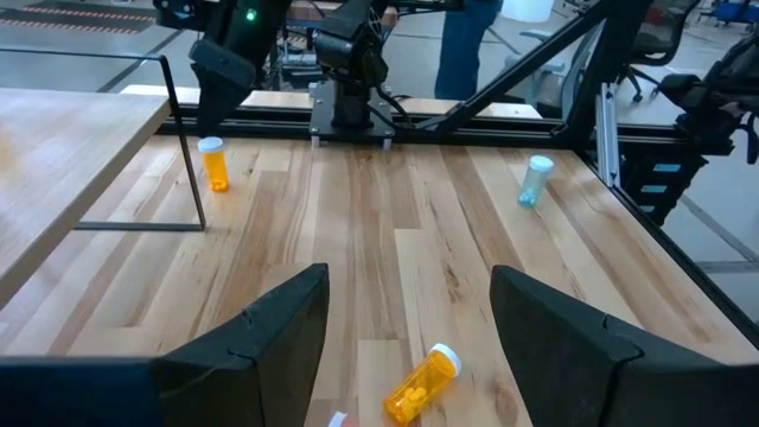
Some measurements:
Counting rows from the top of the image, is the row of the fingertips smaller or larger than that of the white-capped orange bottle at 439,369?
smaller
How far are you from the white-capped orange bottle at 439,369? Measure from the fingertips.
~207mm
